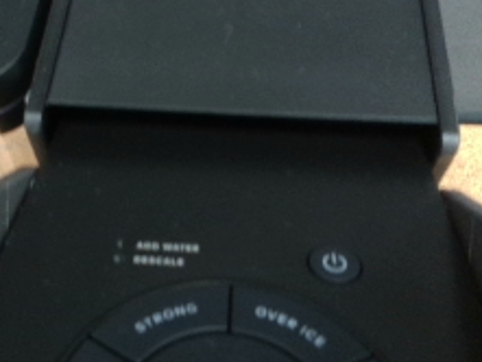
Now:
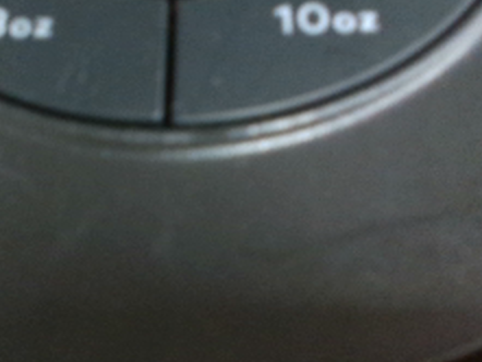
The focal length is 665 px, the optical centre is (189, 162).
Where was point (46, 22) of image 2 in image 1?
out of view
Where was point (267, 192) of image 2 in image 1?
out of view
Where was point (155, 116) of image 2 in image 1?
out of view
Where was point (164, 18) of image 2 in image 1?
out of view
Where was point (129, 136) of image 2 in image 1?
out of view
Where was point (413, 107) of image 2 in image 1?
out of view
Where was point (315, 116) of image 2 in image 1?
out of view
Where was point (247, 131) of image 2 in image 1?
out of view
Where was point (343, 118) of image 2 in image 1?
out of view
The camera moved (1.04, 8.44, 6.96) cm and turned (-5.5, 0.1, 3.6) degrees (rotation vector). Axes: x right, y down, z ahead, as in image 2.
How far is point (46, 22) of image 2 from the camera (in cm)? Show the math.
Same point in image 1: out of view, so can't triangulate
Estimated depth ≈ 5.8 cm
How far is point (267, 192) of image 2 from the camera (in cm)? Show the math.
Same point in image 1: out of view, so can't triangulate
Estimated depth ≈ 5.0 cm
